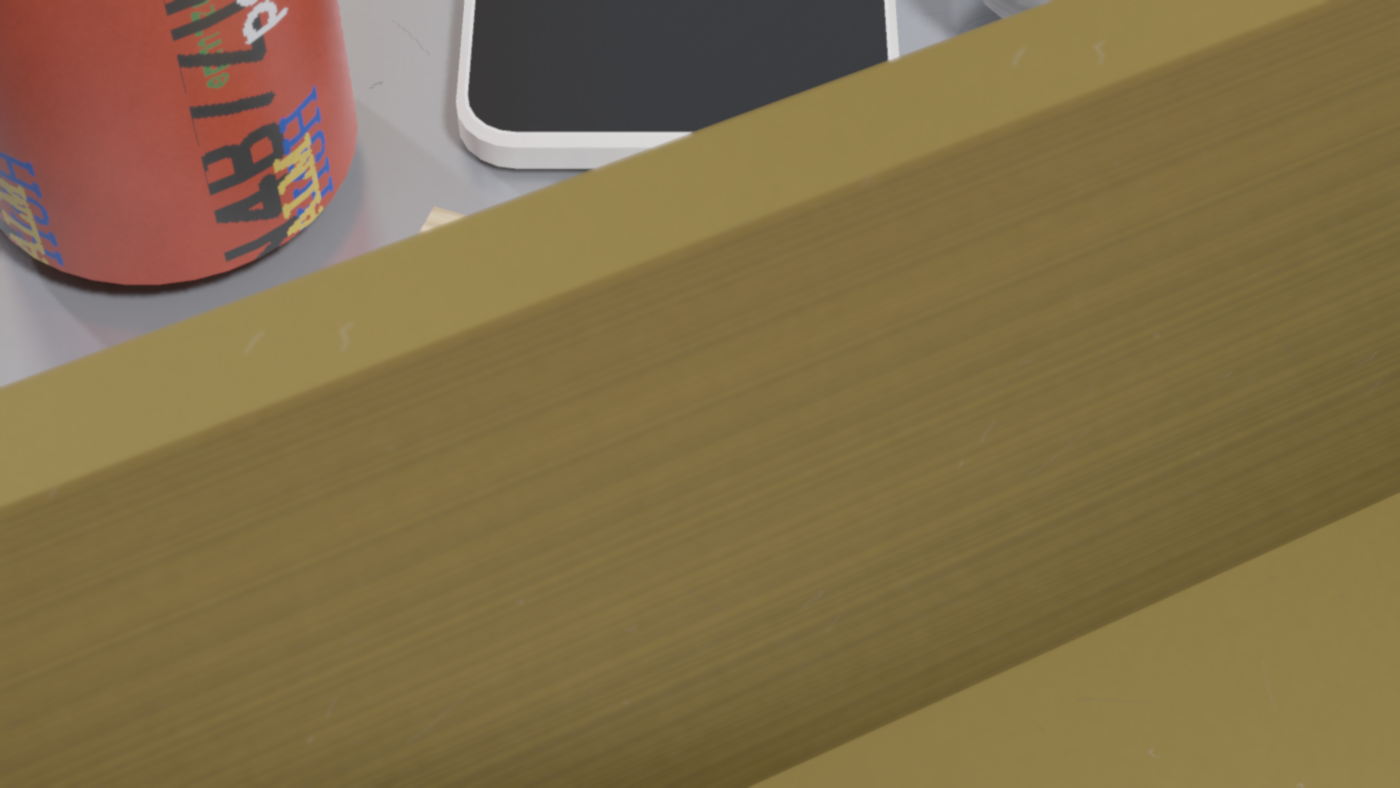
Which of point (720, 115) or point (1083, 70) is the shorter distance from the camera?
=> point (1083, 70)
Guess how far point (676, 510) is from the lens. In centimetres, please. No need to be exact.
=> ~27 cm
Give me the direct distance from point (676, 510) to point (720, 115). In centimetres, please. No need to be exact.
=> ~14 cm
